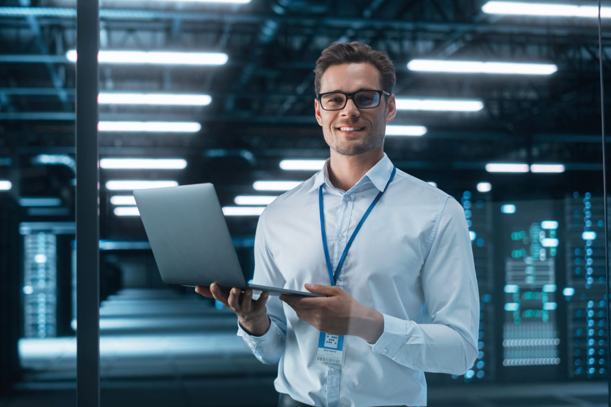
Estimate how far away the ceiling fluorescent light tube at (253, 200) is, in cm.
343.8
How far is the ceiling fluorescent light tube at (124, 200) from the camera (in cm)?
315.0
